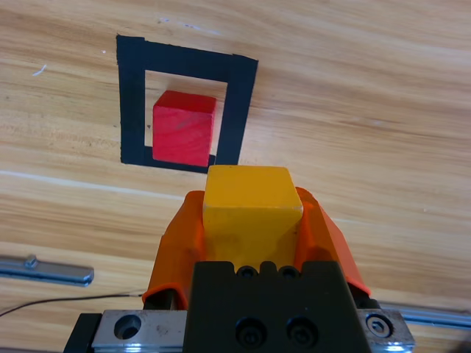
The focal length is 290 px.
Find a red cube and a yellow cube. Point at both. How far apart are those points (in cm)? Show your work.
Red cube: pixel (184, 115), depth ≈ 18.9 cm
Yellow cube: pixel (252, 206), depth ≈ 11.7 cm
Difference in the image plane ≈ 6.7 cm
Depth difference = 18.9 - 11.7 = 7.2 cm
Distance = √(difference in the image plane² + depth difference²) = √(6.7² + 7.2²) = 9.8 cm
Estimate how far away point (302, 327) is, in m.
0.068
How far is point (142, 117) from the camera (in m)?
0.233
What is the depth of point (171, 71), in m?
0.215
